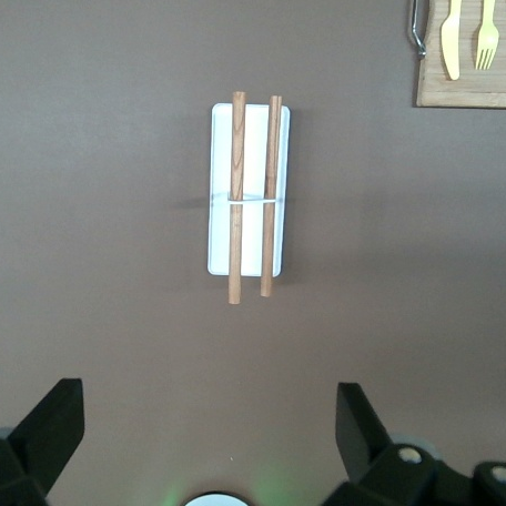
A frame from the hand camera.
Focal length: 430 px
<question>how much further does the gripper need to advance to be level with the wooden stick at pixel (274, 103)</question>
<answer>34.2 cm</answer>
<question>As viewed from the wrist camera, by how much is the wooden stick at pixel (274, 103) above or below the gripper's line?</question>
<answer>Up 19.3 cm</answer>
<question>Does the wooden stick at pixel (274, 103) appear on the left or right relative to the tool tip?</question>
<answer>Right</answer>
